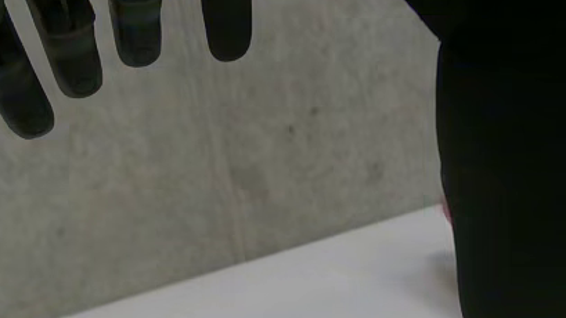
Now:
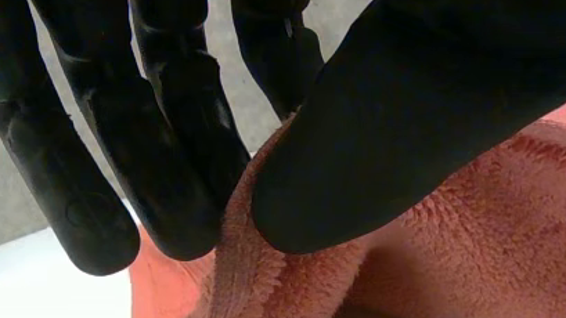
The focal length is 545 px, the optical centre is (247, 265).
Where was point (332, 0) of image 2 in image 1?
[262, 144]
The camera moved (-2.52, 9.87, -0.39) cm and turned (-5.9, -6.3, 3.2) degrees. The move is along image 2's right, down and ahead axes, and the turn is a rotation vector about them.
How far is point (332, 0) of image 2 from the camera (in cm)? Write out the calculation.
Match in image 1: (262, 144)
Lens distortion: small
Corrected for the turn = (262, 144) rotated by (5.9, 6.3, -3.2) degrees = (315, 80)
Disparity in y = 80 - 0 = 80 px
Pixels from centre = 80 - 265 = -185 px
Depth = (focal length × move down - pixels from centre × move ahead) / disparity = (545 × 9.87 - (-185) × (-0.39)) / 80 = (5379.15 - 72.15) / 80 = 5307 / 80 = 66.3 cm
